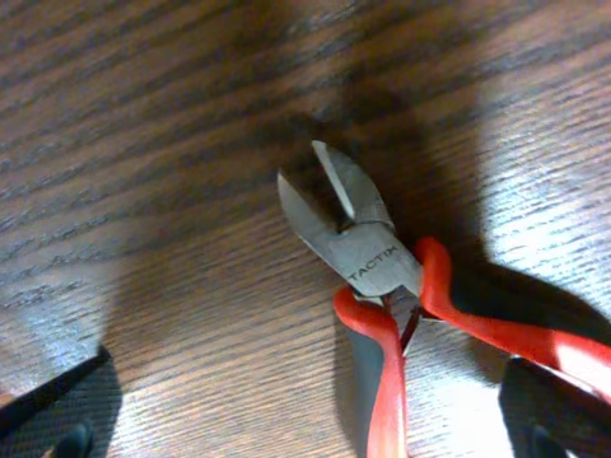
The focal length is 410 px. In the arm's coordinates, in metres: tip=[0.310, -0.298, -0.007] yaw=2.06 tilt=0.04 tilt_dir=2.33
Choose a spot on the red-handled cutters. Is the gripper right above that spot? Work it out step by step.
Red-handled cutters: at (369, 258)
Spot straight below the gripper: (307, 371)
Gap right in the image ≈ 0.012 m
Gap up in the image ≈ 0.033 m
Image right, in the arm's axes = (cos(yaw), sin(yaw)) = (cos(2.06), sin(2.06)) = (-0.470, 0.883)
Image up, in the arm's axes = (-sin(yaw), cos(yaw)) = (-0.883, -0.470)
Move = gap right × image right + gap up × image up = 0.012 × (-0.470, 0.883) + 0.033 × (-0.883, -0.470) = (-0.035, -0.005) m
New position = tip + move = (0.310, -0.298) + (-0.035, -0.005) = (0.275, -0.303) m
Length of the move = √((-0.035)² + (-0.005)²) = 0.035 m
Lined up (within 0.02 m)? 0.035 ≥ 0.02, so no
